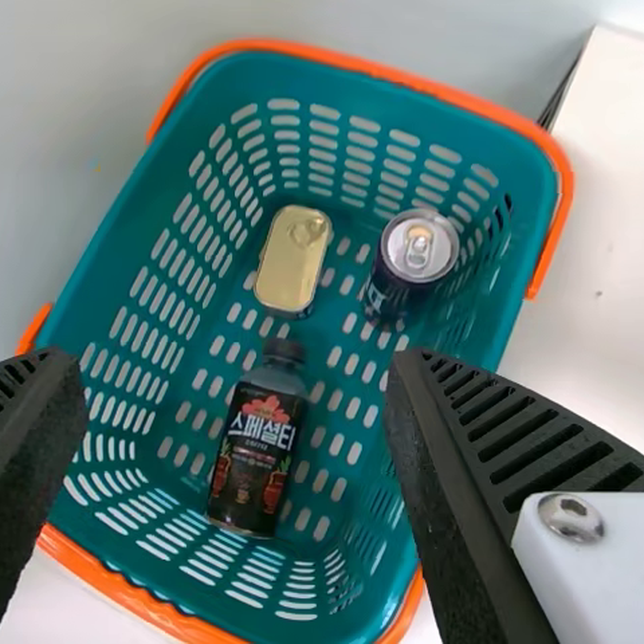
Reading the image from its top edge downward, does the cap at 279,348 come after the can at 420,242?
yes
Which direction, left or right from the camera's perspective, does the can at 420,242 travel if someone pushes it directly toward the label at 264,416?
left
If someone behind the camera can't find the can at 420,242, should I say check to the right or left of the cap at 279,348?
right
